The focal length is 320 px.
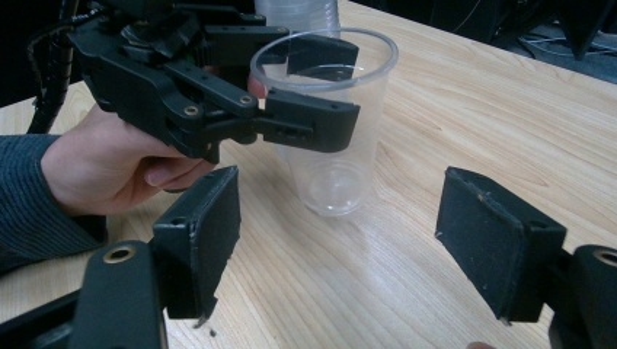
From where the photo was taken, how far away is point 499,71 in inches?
14.59

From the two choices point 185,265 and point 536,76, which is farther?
point 536,76

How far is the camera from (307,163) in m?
0.184

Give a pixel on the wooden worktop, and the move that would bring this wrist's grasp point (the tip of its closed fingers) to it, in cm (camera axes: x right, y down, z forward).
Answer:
(466, 109), offset (15.4, -7.3, 21.2)

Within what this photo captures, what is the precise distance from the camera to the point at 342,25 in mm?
513

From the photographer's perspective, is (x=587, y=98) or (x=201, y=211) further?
(x=587, y=98)

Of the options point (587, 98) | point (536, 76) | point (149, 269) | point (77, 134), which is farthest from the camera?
point (536, 76)

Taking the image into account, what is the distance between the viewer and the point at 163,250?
2.74 inches

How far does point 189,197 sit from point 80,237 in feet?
0.644

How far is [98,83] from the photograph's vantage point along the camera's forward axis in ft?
0.455

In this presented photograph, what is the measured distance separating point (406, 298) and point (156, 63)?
18.8 centimetres

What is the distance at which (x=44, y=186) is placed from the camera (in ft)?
0.624

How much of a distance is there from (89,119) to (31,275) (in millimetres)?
143

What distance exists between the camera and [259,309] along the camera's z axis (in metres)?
0.198

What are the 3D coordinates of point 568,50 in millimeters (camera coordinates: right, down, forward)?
(1251, -597, 1510)

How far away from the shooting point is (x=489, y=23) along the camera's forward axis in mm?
1347

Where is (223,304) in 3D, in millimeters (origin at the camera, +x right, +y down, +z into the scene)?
(-54, 84, 202)

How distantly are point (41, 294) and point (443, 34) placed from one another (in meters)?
0.535
